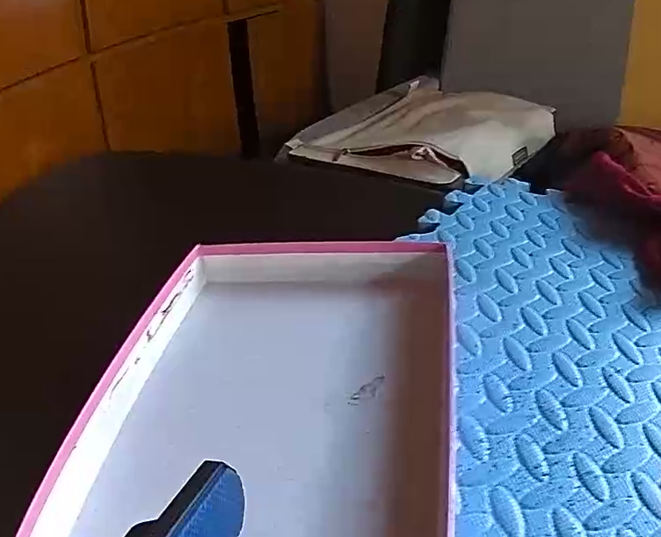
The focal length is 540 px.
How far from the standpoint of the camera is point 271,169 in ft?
2.180

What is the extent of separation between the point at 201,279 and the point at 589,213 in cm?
33.5

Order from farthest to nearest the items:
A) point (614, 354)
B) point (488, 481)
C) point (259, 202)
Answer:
point (259, 202) > point (614, 354) > point (488, 481)

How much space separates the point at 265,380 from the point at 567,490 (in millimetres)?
174

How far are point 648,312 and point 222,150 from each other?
1.123 metres

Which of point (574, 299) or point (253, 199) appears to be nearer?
point (574, 299)

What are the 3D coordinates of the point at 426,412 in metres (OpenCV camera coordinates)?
(0.048, 0.074, 0.267)

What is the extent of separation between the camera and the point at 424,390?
11.04 inches

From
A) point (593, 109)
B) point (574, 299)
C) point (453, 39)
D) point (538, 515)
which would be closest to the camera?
point (538, 515)

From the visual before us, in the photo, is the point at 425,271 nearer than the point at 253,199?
Yes

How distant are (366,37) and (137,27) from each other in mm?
678

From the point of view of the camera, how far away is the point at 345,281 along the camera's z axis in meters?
0.377

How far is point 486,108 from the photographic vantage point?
75.2 cm

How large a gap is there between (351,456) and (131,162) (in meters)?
0.675

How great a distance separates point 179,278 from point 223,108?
0.971m

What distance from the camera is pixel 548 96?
3.023ft

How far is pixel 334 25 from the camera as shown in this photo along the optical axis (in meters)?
1.457

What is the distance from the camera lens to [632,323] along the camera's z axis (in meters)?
0.308

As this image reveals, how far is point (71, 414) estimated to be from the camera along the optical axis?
1.069 feet

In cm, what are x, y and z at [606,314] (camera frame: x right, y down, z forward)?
(18.0, 2.9, 32.1)

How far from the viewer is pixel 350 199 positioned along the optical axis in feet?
1.812

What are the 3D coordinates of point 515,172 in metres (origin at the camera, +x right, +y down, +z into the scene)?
(0.254, -0.137, 0.714)

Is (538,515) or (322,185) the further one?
(322,185)
